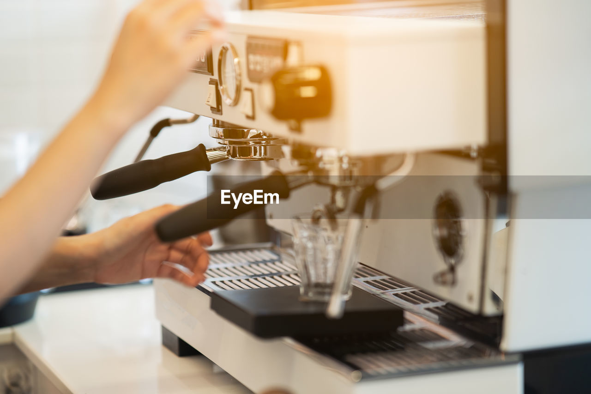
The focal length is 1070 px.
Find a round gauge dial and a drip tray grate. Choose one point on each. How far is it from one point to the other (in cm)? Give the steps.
Round gauge dial: at (229, 74), depth ≈ 111.0 cm
Drip tray grate: at (370, 349), depth ≈ 107.5 cm
Gap across the image ≈ 31.6 cm
Depth gap = 111.0 − 107.5 = 3.5 cm
Straight-line distance = √(gap across the image² + depth gap²) = √(31.6² + 3.5²) = 31.8 cm
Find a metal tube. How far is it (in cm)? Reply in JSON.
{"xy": [345, 267], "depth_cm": 100.2}
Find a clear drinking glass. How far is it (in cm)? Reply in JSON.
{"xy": [316, 254], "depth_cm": 111.6}
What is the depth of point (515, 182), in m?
0.987
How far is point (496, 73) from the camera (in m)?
0.970
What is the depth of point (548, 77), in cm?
98.8
